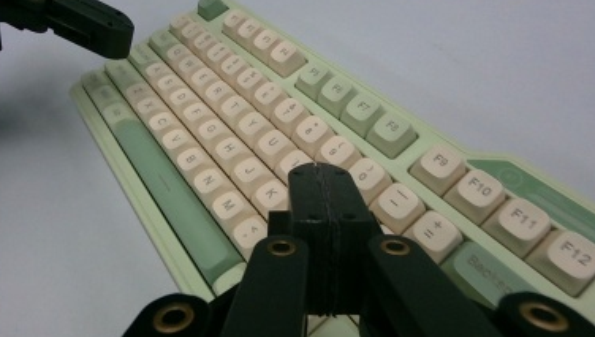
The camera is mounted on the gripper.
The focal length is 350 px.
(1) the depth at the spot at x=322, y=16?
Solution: 28.9 cm
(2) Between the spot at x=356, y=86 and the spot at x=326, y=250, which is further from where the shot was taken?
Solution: the spot at x=356, y=86
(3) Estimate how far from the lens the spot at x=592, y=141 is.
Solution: 18.9 cm
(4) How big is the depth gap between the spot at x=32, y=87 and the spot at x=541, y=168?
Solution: 10.0 cm
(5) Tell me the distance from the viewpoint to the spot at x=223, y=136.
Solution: 18.6 cm
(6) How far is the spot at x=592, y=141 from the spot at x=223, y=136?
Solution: 19.8 cm
